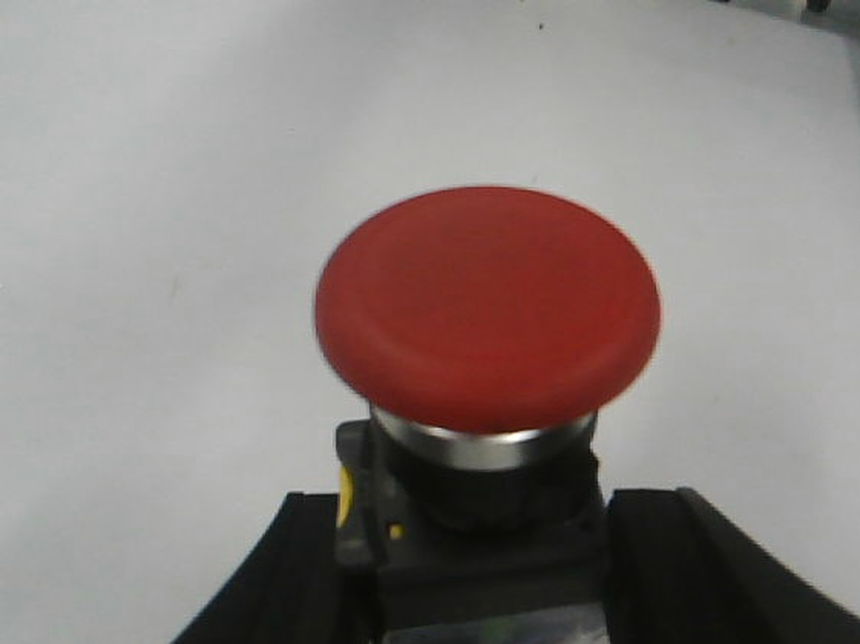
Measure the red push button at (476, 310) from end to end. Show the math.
True size ≈ 3.8 cm
Edge pixels: (316, 310), (659, 310)
Size in the image = 659 - 316 = 343 px
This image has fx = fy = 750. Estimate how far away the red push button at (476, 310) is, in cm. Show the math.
Depth = focal length * true size / size in the image = 750 * 3.8 / 343 = 8.3 cm
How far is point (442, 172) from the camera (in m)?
0.229
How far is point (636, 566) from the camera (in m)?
0.096
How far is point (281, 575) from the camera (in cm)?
9.1
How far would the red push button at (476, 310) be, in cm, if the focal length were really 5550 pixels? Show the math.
Depth = focal length * true size / size in the image = 5550 * 3.8 / 343 = 61.5 cm
